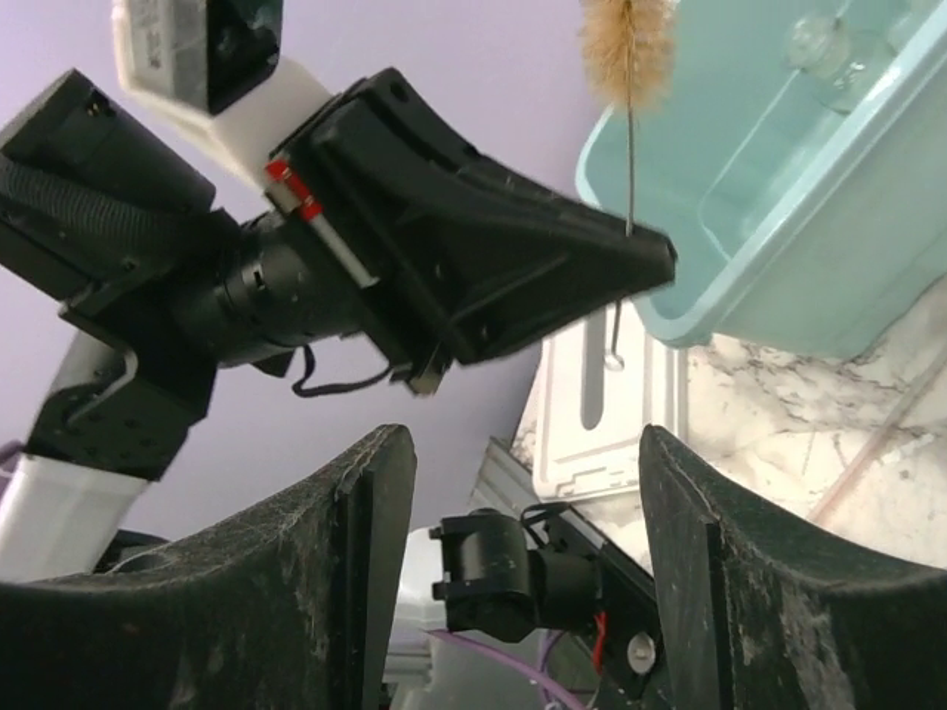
Straight-line range from the fingertips to the tan-bristled brush near (619,37): 0.115 m.
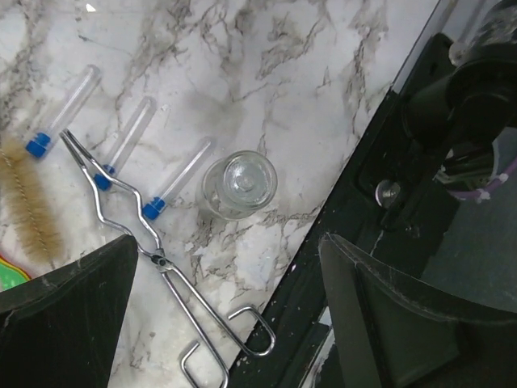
Straight-line range from the fingertips to the tan-bristled brush near (9,161): 0.187 m.
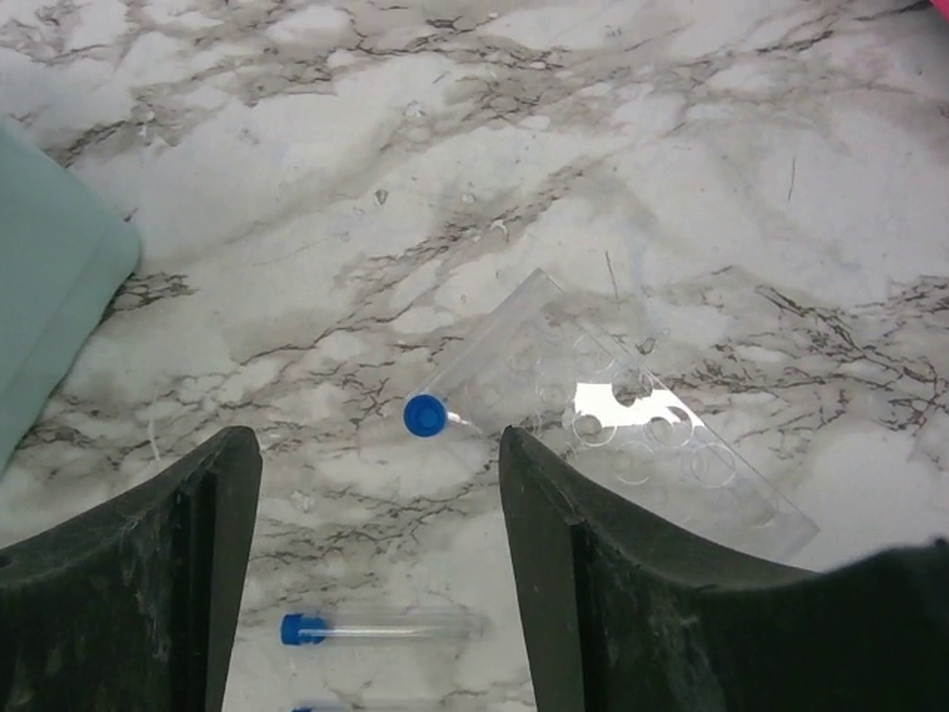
Straight-line range from the fingertips to the blue cap near (301,626): 0.154 m.
